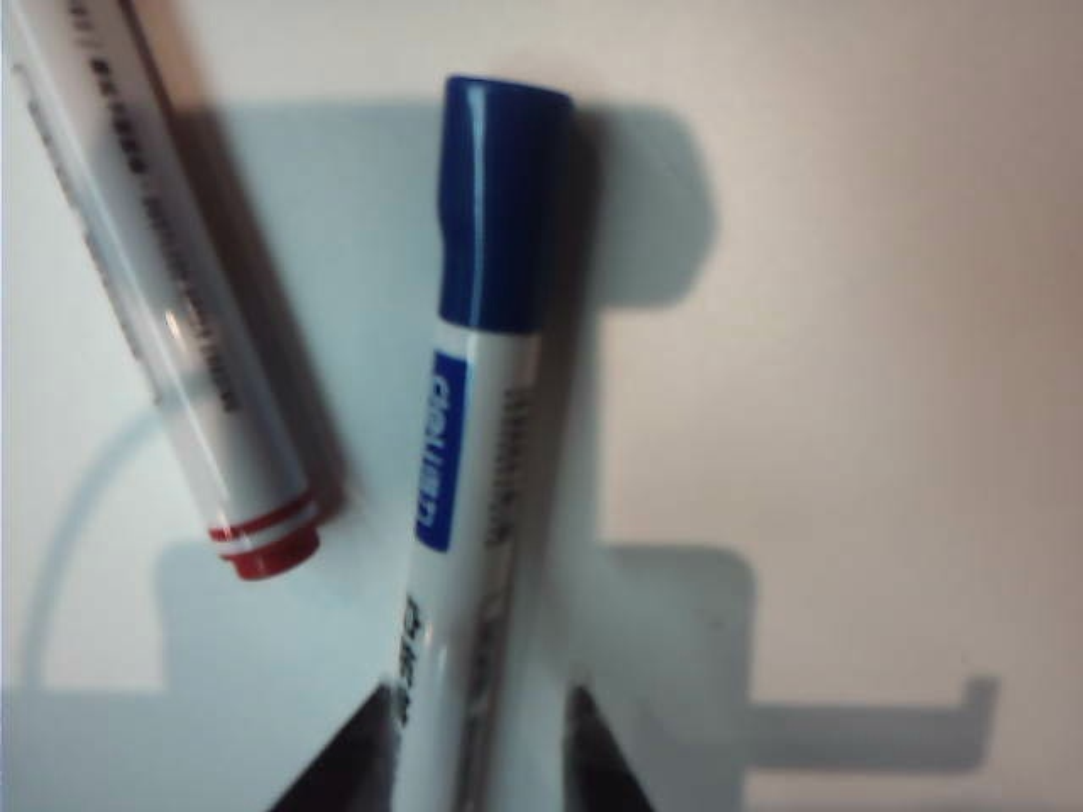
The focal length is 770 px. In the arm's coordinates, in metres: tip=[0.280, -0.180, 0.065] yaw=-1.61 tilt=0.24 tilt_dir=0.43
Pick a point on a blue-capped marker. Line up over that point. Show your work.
Blue-capped marker: at (505, 127)
Going straight down, the gripper lands at: (515, 604)
Error right in the image: about -0.002 m
Error up in the image: about 0.070 m
Image right, in the arm's axes = (cos(yaw), sin(yaw)) = (cos(-1.61), sin(-1.61)) = (-0.039, -0.999)
Image up, in the arm's axes = (-sin(yaw), cos(yaw)) = (0.999, -0.039)
Move = error right * image right + error up * image up = -0.002 * (-0.039, -0.999) + 0.070 * (0.999, -0.039) = (0.070, -0.001) m
Target = tip + move = (0.280, -0.180) + (0.070, -0.001) = (0.350, -0.181) m
Distance to move = sqrt(0.070^2 + (-0.001)^2) = 0.070 m
Lined up already (within 0.02 m)? 0.070 >= 0.02, so no
